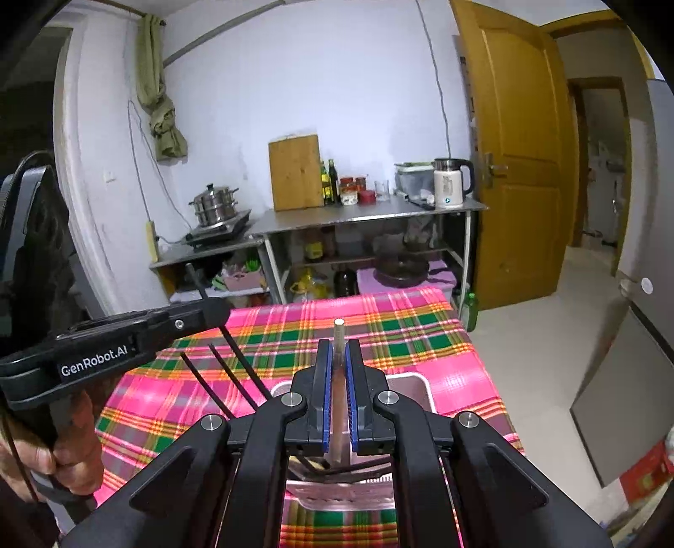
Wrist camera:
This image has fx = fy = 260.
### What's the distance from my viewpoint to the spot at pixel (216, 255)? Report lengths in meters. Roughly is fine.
1.41 m

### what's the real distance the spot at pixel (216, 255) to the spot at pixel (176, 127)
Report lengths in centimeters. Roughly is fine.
97 cm

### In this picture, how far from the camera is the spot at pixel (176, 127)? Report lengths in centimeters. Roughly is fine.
127 cm

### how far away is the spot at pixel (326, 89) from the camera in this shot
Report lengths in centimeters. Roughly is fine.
124 cm

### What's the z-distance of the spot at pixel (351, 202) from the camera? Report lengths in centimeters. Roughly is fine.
142 cm

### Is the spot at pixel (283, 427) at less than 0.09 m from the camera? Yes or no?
yes

